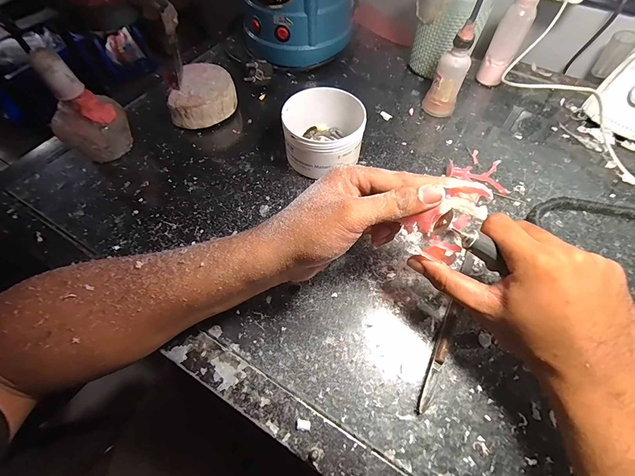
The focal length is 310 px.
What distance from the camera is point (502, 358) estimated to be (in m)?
0.269

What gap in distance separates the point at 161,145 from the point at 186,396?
382 millimetres

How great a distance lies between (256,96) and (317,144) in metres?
0.187

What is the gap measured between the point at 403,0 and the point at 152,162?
1.773 feet

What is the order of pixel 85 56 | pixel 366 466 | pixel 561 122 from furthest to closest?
pixel 85 56 > pixel 561 122 > pixel 366 466

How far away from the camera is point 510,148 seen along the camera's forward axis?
404mm

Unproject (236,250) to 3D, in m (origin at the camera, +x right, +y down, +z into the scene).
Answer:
(-0.059, 0.009, 0.226)

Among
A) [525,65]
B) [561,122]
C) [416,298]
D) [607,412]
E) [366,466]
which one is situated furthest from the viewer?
[525,65]

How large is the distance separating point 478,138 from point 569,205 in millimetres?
133

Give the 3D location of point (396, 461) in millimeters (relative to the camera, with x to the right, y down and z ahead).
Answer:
(59, 168, 233)

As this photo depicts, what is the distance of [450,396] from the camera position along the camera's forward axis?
9.99 inches

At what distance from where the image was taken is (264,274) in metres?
0.229

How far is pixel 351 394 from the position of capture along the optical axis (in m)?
0.255

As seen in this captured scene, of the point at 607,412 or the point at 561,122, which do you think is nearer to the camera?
the point at 607,412

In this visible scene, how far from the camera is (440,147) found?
1.318ft

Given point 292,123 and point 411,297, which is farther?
point 292,123

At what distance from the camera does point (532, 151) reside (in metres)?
0.403

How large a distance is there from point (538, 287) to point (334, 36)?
455 mm

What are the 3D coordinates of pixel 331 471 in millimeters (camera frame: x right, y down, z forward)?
(11, 173, 230)

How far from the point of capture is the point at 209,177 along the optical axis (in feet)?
1.223

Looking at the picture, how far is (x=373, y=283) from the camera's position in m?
0.305

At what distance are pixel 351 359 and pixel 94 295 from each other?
0.206m

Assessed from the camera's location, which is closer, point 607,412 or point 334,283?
point 607,412
